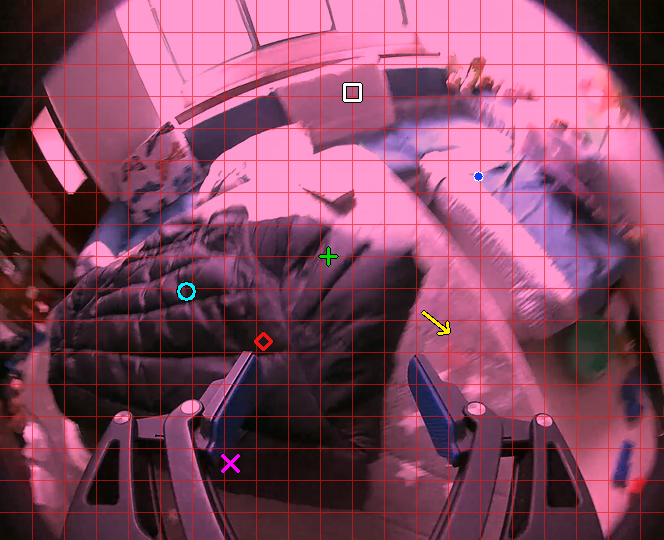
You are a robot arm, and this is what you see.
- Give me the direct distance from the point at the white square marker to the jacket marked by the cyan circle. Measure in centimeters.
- 153.5 cm
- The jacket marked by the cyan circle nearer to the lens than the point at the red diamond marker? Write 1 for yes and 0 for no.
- 0
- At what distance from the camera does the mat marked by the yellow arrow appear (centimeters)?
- 20.3 cm
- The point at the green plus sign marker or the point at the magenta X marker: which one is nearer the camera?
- the point at the magenta X marker
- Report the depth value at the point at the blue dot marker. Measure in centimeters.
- 80.9 cm
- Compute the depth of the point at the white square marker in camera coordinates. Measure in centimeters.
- 124.8 cm
